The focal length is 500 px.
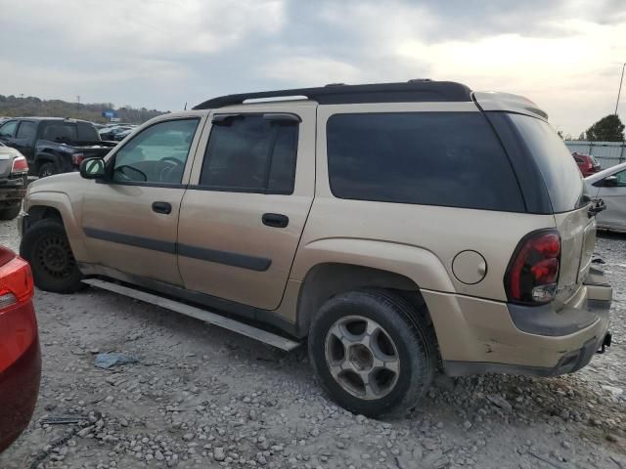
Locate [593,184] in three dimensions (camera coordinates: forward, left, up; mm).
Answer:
(8531, -4817, 866)

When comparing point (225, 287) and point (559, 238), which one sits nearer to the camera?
point (559, 238)

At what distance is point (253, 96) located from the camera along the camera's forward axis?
3.48m

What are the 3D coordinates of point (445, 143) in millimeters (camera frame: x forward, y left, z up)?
(2594, -693, 478)

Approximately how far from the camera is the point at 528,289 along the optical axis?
2.32 metres

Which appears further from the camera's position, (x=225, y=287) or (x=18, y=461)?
(x=225, y=287)

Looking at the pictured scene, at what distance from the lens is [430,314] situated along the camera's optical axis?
256cm

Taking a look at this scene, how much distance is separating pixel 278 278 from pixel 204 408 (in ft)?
2.85

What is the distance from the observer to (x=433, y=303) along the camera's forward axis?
252 centimetres

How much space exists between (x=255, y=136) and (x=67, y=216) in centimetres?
211

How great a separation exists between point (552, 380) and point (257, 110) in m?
2.71

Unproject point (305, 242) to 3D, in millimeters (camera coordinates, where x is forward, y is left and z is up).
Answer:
(2912, 43, -49)

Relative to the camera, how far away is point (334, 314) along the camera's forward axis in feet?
9.37

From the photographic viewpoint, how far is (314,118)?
306 centimetres

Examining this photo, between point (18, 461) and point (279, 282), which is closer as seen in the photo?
point (18, 461)

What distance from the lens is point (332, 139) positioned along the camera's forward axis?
9.78 ft

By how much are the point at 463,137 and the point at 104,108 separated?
8258 cm

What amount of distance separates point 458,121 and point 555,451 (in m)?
1.80

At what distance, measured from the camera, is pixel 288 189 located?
307 centimetres

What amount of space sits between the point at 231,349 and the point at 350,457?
1.45m

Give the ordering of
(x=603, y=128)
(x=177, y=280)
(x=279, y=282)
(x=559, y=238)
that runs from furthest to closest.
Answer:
(x=603, y=128)
(x=177, y=280)
(x=279, y=282)
(x=559, y=238)

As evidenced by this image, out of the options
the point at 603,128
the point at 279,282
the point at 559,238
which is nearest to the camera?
the point at 559,238

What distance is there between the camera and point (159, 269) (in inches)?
149
